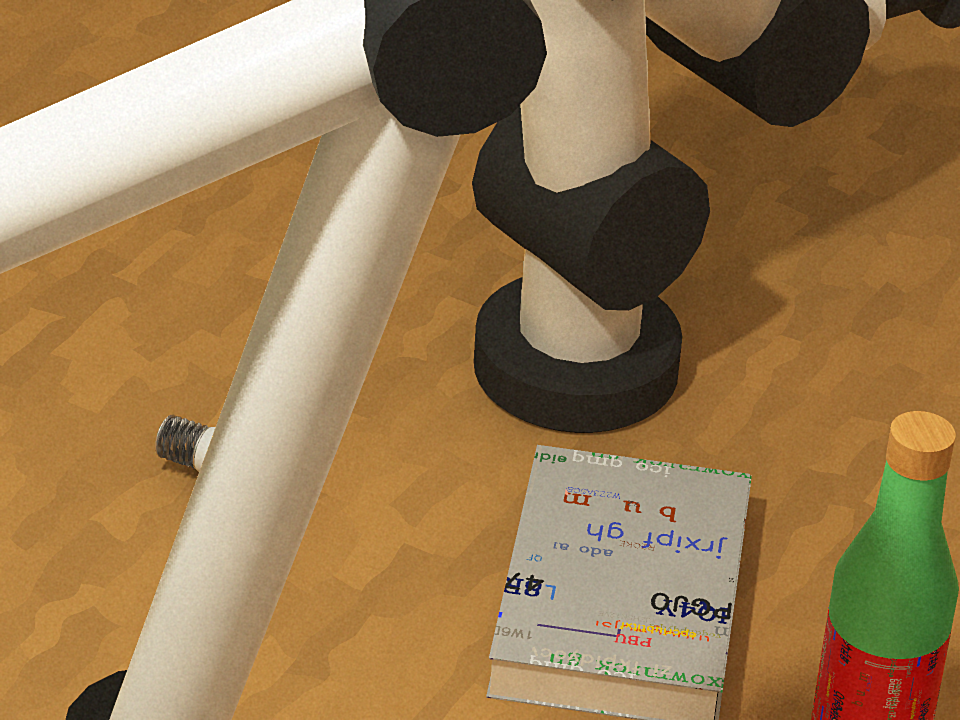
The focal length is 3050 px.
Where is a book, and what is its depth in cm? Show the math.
Position in the image: (621, 587)
Endpoints: (508, 571), (734, 602)
Size in pixels = sqrt((734 - 508)**2 + (602 - 571)**2) = 228 px
Physical size ~ 12.1 cm
Depth = focal length * physical size / size in pixels = 3050 * 12.1 / 228 = 161.9 cm
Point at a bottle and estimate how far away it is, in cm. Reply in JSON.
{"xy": [894, 589], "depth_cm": 144.1}
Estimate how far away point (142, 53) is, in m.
2.07
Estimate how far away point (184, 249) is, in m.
1.89
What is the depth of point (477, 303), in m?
1.86
